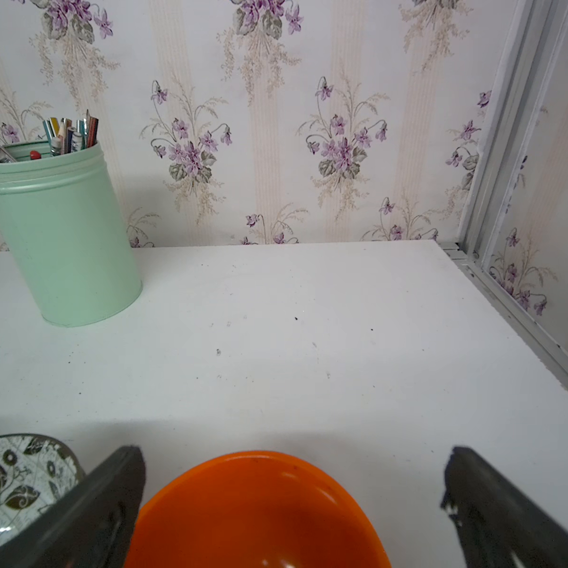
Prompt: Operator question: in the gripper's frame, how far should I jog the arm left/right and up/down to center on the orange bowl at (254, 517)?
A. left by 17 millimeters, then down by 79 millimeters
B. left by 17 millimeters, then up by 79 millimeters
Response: A.

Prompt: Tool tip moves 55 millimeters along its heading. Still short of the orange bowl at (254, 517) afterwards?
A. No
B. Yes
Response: A.

